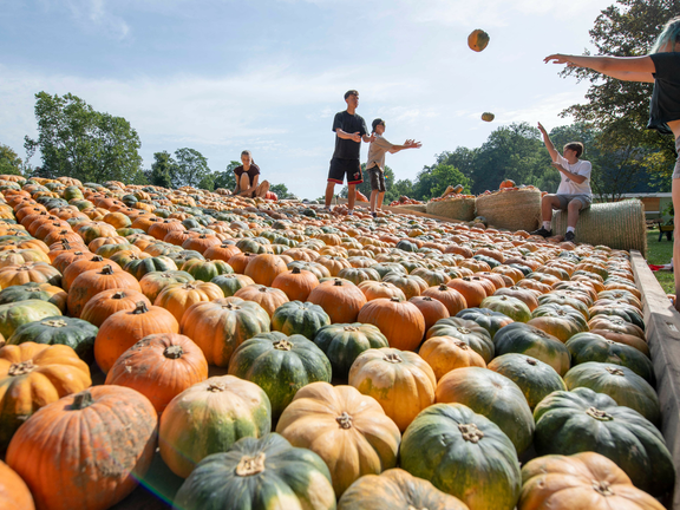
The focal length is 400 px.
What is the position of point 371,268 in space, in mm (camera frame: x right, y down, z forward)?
(325, 143, 4280)

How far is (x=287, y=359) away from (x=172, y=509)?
0.88m

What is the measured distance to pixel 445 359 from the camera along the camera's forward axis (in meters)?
2.38

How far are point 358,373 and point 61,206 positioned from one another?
19.7ft

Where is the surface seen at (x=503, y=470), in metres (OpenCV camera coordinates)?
(0.58, 0.77, 1.47)

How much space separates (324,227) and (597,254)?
4.78 m

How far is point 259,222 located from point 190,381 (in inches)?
214

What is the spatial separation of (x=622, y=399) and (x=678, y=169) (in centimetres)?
273

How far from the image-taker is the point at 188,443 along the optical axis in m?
1.49

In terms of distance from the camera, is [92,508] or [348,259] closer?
[92,508]

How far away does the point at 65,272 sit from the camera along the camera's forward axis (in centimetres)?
318

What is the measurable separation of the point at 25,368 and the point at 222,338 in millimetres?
994

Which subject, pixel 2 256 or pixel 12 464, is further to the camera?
pixel 2 256

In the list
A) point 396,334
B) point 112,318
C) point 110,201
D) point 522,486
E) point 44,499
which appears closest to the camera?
point 44,499

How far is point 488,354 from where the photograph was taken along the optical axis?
2.60m

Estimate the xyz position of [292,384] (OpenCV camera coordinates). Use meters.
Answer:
(-0.24, 0.64, 2.00)

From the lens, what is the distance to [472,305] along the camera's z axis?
3776 millimetres

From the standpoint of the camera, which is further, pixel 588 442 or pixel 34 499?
pixel 588 442

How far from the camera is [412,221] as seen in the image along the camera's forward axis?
10.4m

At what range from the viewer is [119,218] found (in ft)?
18.3

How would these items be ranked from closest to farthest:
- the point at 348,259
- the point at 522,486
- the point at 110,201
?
the point at 522,486 → the point at 348,259 → the point at 110,201

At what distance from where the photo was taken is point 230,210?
27.1ft

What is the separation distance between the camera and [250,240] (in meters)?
4.90
